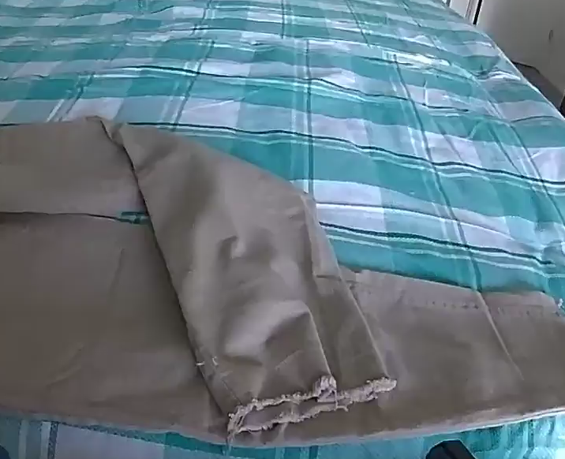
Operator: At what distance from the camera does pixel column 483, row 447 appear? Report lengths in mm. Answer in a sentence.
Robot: Relative to the camera, pixel column 483, row 447 sits at a depth of 297 mm.
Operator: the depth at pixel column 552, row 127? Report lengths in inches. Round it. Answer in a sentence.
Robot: The distance from the camera to pixel column 552, row 127 is 29 in.
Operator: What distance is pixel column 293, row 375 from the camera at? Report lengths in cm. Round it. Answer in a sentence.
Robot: From the viewpoint of this photo, pixel column 293, row 375 is 31 cm away.
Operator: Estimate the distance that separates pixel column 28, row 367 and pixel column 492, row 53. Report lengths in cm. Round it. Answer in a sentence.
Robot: The actual distance between pixel column 28, row 367 and pixel column 492, row 53 is close to 113 cm.
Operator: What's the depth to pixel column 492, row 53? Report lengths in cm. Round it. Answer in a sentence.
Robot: Pixel column 492, row 53 appears at a camera distance of 103 cm.
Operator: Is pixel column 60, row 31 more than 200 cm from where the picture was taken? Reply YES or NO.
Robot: NO
